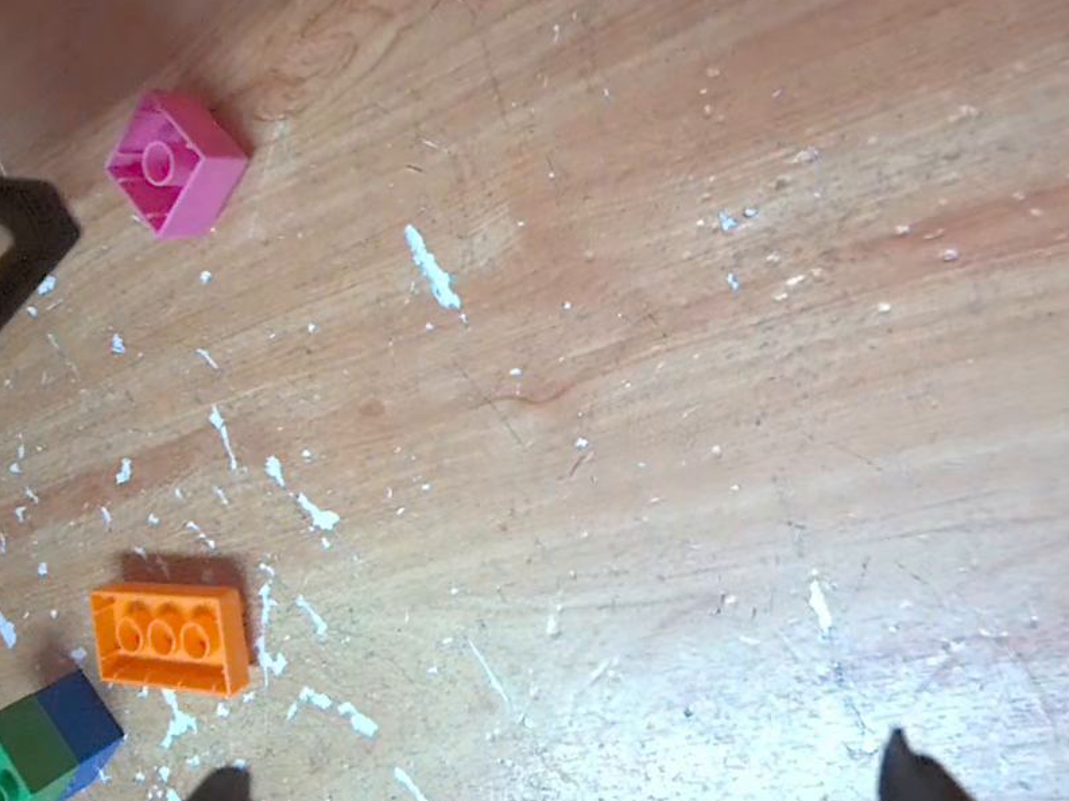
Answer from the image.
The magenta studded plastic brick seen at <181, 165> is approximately 4.0 cm in width.
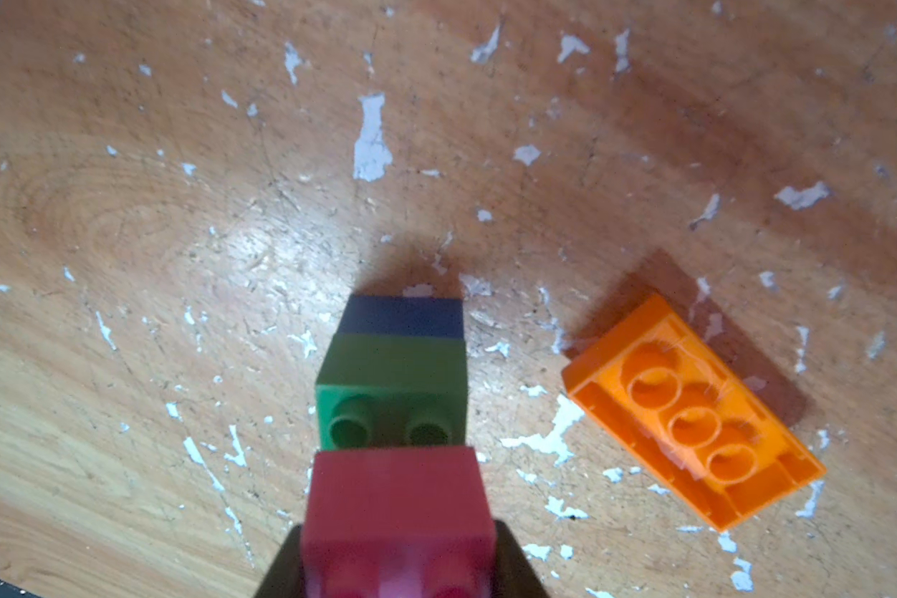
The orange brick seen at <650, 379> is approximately 3.2 cm in width.
